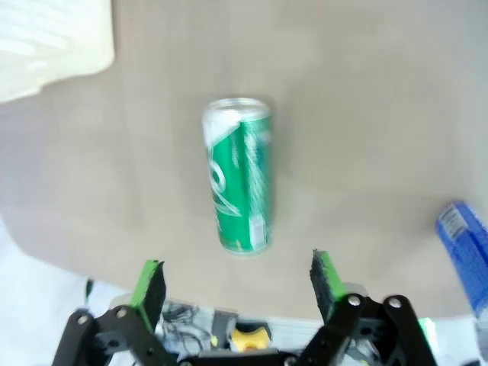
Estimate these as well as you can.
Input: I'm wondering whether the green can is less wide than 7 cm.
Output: yes
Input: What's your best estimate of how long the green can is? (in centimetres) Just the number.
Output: 13.7
